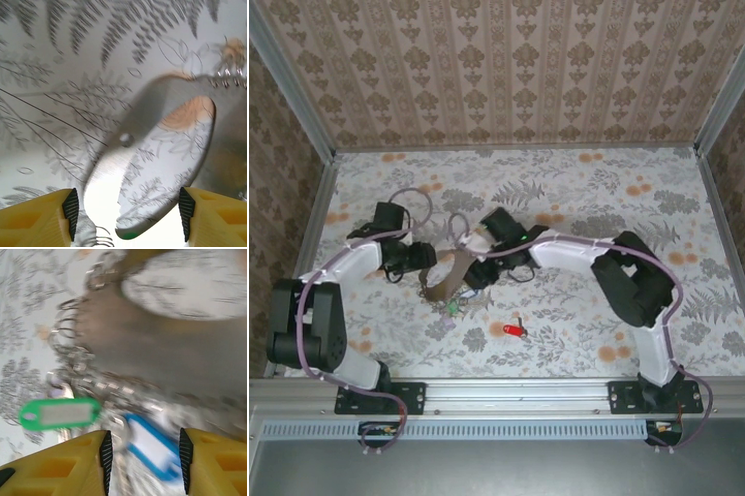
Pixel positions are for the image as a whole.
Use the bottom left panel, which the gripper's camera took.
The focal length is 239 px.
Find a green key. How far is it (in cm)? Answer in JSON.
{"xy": [59, 414], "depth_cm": 14.4}
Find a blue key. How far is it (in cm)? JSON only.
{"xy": [150, 444], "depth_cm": 14.0}
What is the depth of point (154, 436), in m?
0.140
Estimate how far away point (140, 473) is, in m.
0.139
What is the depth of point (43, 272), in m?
0.211
